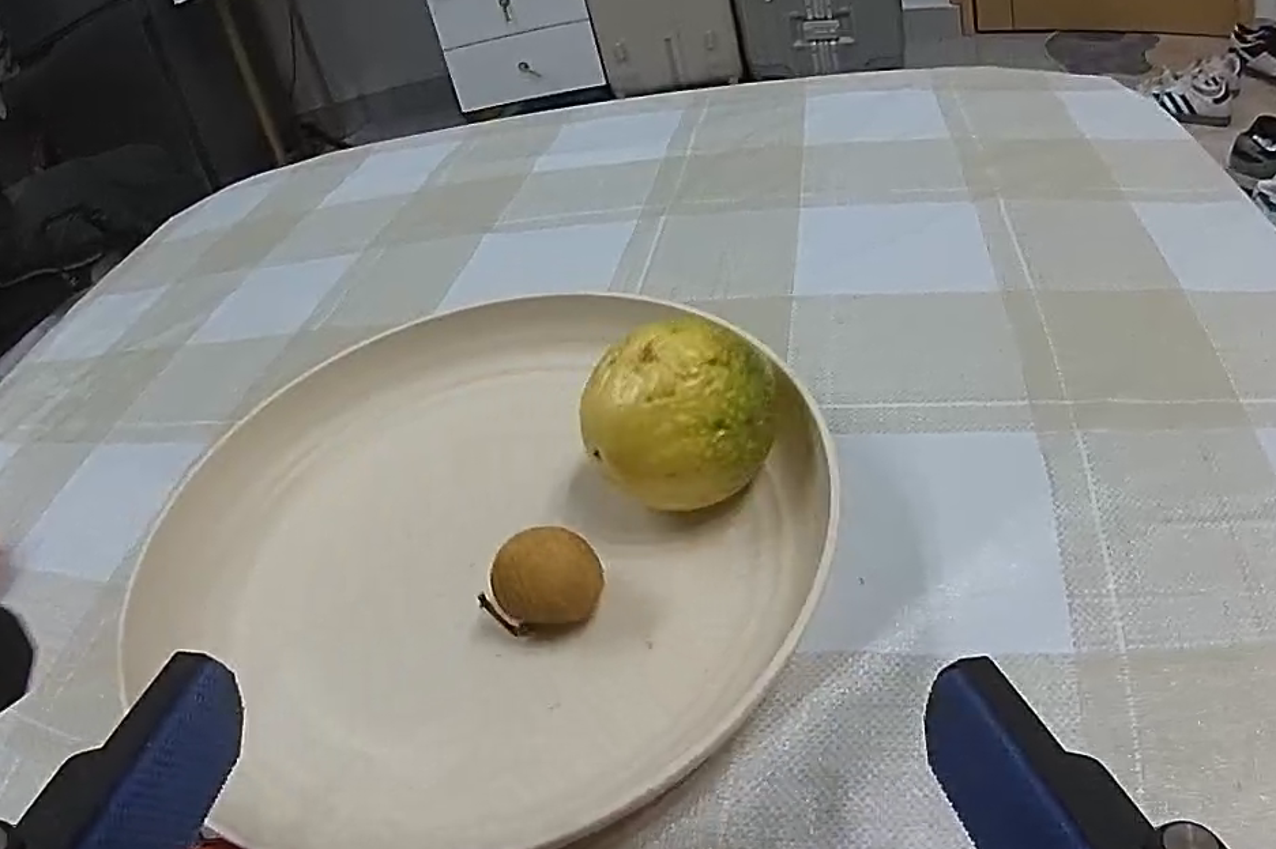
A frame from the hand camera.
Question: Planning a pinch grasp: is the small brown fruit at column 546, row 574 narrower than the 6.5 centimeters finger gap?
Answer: Yes

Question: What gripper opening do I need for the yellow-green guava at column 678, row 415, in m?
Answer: 0.049

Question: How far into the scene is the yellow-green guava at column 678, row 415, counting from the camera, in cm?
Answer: 19.3

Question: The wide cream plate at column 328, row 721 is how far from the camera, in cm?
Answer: 19.7

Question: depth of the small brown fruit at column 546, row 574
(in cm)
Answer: 18.9

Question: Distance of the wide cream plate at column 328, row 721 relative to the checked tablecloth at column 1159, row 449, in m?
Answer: 0.238

